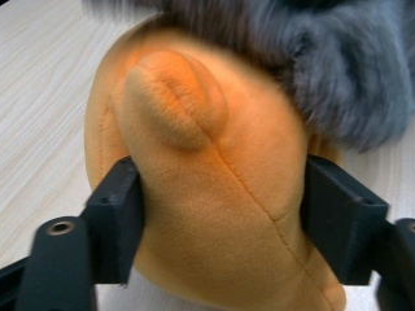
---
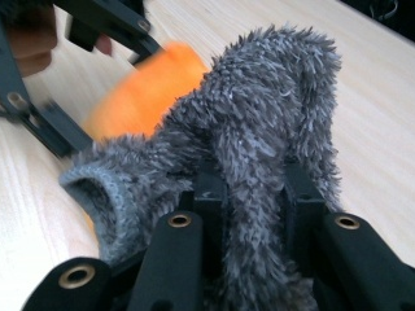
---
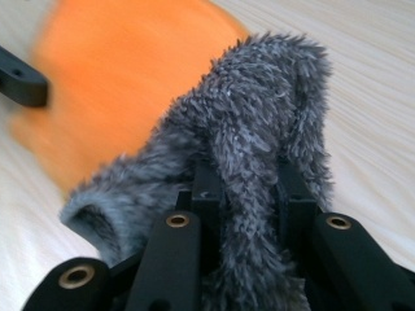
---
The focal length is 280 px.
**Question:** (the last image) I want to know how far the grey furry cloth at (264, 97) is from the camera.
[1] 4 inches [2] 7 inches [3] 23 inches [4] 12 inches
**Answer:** [1] 4 inches

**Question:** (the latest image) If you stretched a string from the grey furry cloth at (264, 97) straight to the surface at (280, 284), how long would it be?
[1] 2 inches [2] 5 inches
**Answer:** [1] 2 inches

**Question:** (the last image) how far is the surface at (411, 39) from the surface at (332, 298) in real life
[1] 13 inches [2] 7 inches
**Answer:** [1] 13 inches

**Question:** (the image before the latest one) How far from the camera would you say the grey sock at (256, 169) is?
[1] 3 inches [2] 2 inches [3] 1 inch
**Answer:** [1] 3 inches

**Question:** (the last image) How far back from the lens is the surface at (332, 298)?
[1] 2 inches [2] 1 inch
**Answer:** [1] 2 inches

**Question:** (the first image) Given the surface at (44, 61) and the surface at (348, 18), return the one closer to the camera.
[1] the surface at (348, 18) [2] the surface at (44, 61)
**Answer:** [1] the surface at (348, 18)

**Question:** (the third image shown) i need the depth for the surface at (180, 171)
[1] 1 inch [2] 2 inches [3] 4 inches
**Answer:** [3] 4 inches

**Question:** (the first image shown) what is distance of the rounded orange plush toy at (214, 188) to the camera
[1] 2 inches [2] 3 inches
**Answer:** [2] 3 inches

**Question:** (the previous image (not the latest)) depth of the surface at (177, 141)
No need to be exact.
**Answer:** 4 inches

